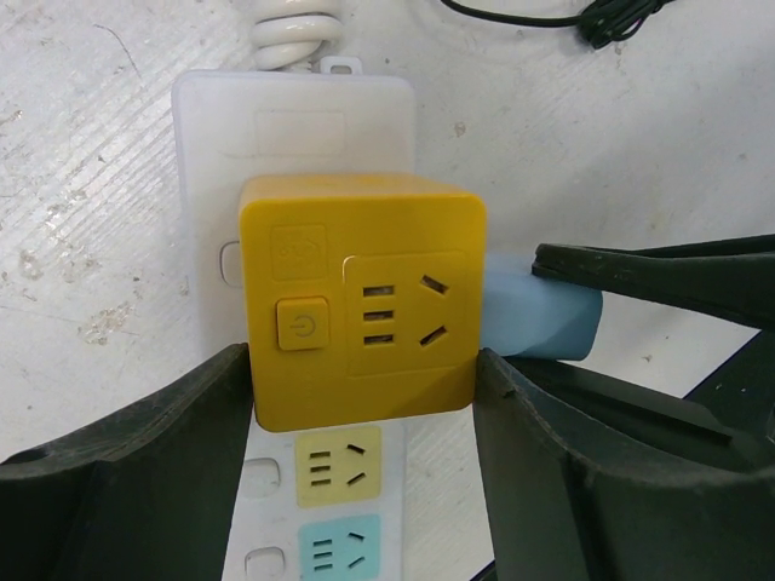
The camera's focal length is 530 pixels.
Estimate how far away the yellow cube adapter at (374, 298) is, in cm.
13.0
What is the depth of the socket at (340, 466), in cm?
21.5
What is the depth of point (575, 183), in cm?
23.1
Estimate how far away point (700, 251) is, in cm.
14.4
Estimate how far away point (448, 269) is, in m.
0.130
